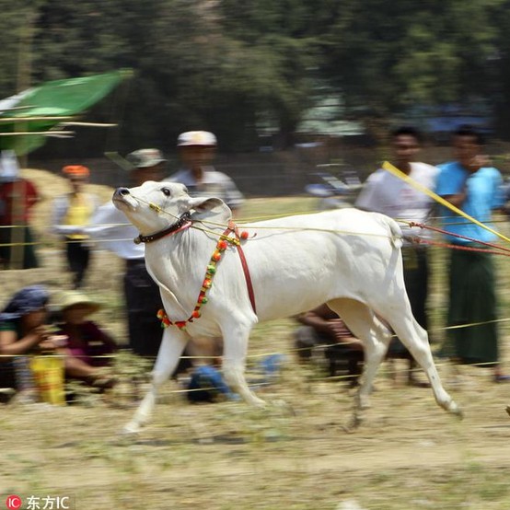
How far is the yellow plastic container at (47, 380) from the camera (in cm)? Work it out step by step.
Endpoints: (47, 354), (47, 403)
Actual size ≈ 32.0 cm
Size in the image = 403 − 354 = 49 px
Focal length ≈ 2190 px
Distance = focal length × actual size / size in the image = 2190 × 32.0 / 49 = 1430.2 cm
